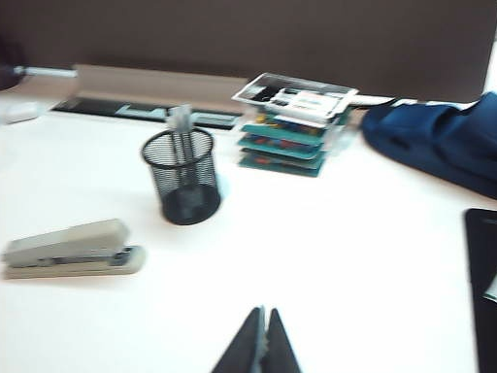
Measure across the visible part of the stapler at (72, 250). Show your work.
Physical size ≈ 5.6 cm
Opposite edges: (71, 227), (74, 275)
Apparent size = √((74 − 71)² + (275 − 227)²) = 48 px
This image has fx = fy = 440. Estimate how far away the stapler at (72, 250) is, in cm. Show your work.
Distance = focal length × physical size ÷ apparent size = 440 × 5.6 ÷ 48 = 51.3 cm
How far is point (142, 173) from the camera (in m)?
0.676
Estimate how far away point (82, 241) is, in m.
0.493
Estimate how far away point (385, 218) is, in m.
0.580
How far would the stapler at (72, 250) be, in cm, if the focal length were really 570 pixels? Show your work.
Distance = focal length × physical size ÷ apparent size = 570 × 5.6 ÷ 48 = 66.5 cm
